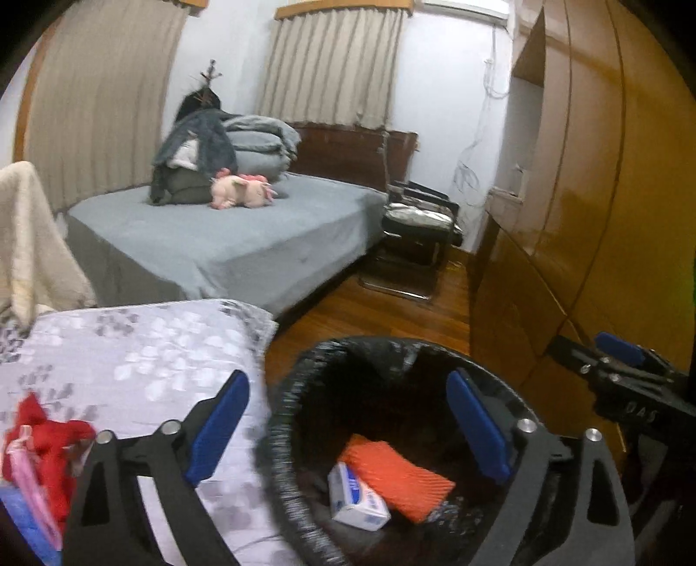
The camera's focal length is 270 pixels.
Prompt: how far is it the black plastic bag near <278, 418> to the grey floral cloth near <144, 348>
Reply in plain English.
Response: Straight-line distance, the black plastic bag near <278, 418> to the grey floral cloth near <144, 348>: 22.7 centimeters.

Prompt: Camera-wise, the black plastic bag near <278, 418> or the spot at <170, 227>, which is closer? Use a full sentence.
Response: Between the black plastic bag near <278, 418> and the spot at <170, 227>, the one more in the foreground is the black plastic bag near <278, 418>.

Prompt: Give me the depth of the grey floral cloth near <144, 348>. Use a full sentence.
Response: The picture puts the grey floral cloth near <144, 348> at a depth of 27.9 centimeters.

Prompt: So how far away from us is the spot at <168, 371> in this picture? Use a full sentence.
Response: Measured from the camera, the spot at <168, 371> is 26.1 centimeters away.

